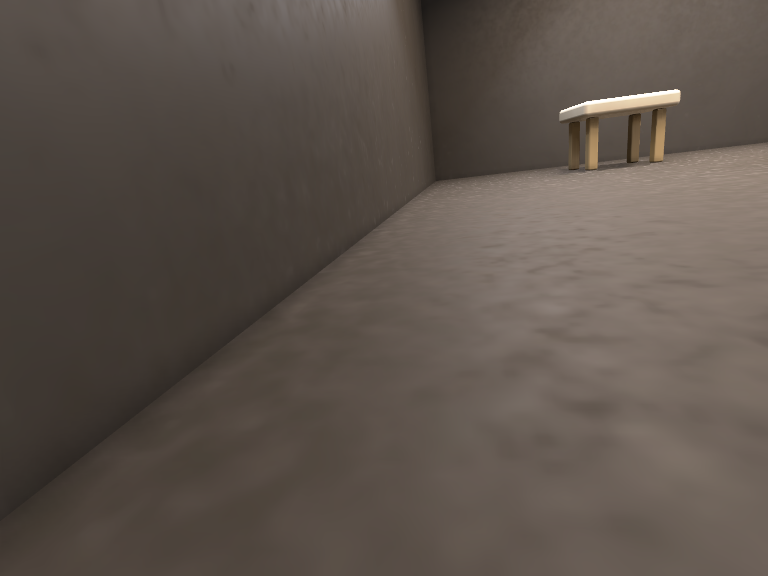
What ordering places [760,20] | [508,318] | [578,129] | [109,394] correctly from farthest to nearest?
1. [760,20]
2. [578,129]
3. [508,318]
4. [109,394]

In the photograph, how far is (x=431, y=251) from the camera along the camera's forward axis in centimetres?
82.3

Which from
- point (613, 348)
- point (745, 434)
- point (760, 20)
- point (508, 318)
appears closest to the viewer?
point (745, 434)

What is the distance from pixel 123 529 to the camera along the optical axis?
223 mm

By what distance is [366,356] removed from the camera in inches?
15.50

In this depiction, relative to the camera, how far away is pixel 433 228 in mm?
1107

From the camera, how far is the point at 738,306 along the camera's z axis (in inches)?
15.75

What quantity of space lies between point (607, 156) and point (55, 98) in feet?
13.25

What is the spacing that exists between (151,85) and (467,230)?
0.76 meters

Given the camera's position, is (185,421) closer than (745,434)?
No

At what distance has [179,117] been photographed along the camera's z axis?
0.41m

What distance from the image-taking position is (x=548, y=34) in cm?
335.1

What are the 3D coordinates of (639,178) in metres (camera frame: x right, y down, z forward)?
(1.091, -0.467, 1.735)

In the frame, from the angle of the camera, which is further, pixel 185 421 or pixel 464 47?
pixel 464 47

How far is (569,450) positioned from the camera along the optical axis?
0.24m

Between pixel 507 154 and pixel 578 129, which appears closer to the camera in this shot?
pixel 578 129

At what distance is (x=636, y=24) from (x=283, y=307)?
157.84 inches

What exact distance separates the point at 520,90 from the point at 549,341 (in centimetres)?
373.3

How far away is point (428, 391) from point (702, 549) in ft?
0.59

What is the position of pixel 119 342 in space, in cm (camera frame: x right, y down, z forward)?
(-21.4, 4.4, 32.8)

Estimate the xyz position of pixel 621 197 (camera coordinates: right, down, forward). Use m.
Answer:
(0.726, -0.277, 1.242)

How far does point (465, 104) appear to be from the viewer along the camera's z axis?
11.879ft

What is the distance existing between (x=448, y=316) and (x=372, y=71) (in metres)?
1.17
